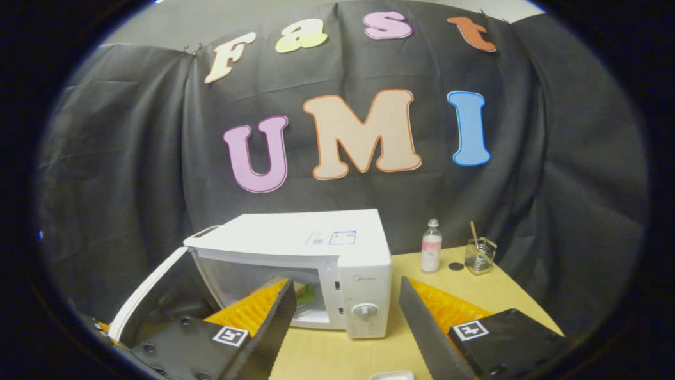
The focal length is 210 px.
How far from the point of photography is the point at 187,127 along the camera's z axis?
2.500 ft

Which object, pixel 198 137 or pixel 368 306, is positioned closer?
pixel 368 306

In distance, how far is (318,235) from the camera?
39.1 centimetres

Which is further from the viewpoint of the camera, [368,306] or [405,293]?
[368,306]

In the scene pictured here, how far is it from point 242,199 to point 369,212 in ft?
1.796

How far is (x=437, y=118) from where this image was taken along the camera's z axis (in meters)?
0.612

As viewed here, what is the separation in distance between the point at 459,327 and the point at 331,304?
1.115ft

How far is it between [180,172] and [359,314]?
104.1cm

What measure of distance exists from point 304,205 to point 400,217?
0.352m

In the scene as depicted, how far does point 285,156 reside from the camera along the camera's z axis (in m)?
0.720

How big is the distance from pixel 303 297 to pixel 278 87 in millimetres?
806

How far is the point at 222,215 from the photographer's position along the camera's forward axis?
823 mm

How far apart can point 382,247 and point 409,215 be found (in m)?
0.421

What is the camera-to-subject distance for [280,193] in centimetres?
75.2

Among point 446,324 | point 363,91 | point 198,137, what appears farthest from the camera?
point 198,137

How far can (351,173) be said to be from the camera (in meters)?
0.696

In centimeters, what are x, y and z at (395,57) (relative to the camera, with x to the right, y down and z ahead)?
(21.0, -56.4, 59.2)

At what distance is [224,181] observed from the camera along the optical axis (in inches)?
31.01

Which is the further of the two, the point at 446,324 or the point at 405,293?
the point at 405,293

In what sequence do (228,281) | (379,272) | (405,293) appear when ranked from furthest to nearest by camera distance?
(228,281) → (379,272) → (405,293)

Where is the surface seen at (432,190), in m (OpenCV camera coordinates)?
(0.332, -0.001, 0.668)

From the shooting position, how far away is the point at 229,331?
0.064m

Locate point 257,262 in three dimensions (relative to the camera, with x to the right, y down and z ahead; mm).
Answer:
(-148, 149, 335)
